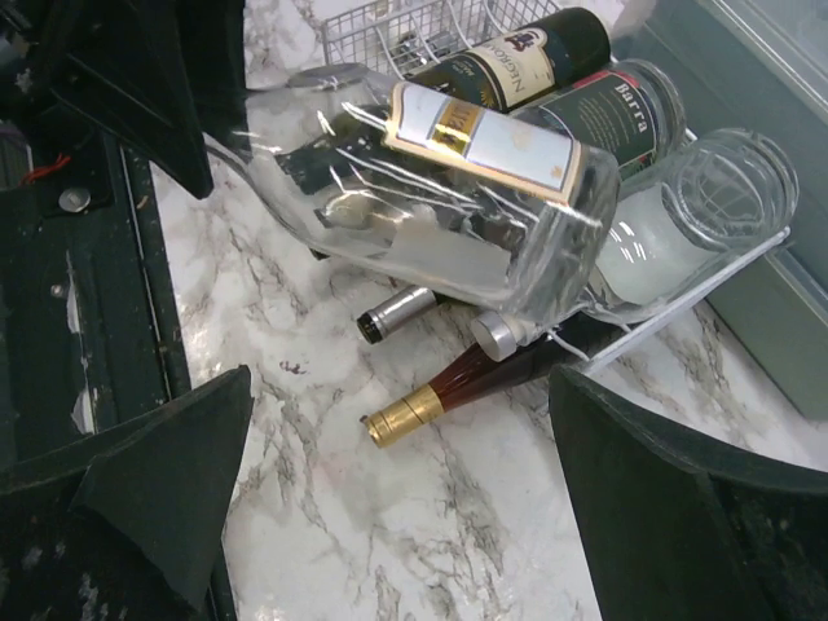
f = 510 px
- sideways offset of the gold cap from fingertips: 0.7cm right.
- TCP approach offset of the gold cap: 12.8cm.
- the bottle at (719, 197) offset from the jaw tips along pointing direction: 23.0cm.
- lateral gap from the gripper to the bottle at (719, 197): 23.5cm right.
